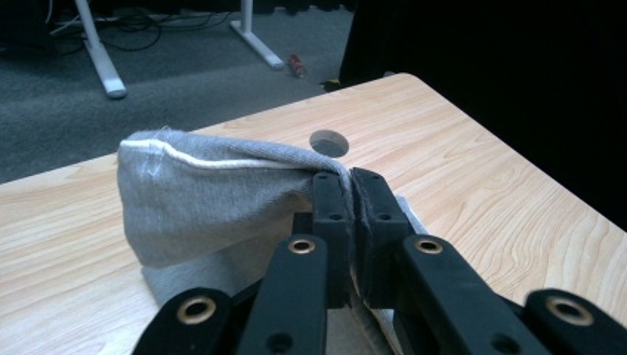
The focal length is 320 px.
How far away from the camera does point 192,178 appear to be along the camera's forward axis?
12.8 centimetres

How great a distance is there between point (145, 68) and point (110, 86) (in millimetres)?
225

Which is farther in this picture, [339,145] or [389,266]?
[339,145]

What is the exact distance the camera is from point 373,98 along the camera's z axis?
1.575 feet

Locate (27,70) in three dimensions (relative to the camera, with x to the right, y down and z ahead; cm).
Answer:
(-117.9, -44.3, 131.2)

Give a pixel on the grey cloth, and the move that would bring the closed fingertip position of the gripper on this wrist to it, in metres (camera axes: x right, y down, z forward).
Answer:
[215,194], offset (-0.049, -0.001, 0.015)

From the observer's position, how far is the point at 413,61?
1.15 m

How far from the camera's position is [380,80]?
0.52 metres

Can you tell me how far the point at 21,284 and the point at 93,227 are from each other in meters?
0.06

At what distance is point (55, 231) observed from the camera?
26.1 cm

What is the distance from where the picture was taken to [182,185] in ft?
0.42

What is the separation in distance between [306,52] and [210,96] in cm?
68.2

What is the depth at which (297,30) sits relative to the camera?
1978 millimetres

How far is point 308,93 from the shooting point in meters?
1.56

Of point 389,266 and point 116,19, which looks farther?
point 116,19

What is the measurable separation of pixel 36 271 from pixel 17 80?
1.48 metres

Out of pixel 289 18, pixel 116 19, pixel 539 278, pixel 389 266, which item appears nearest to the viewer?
pixel 389 266

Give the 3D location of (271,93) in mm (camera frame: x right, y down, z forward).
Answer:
(-198, -393, 1503)
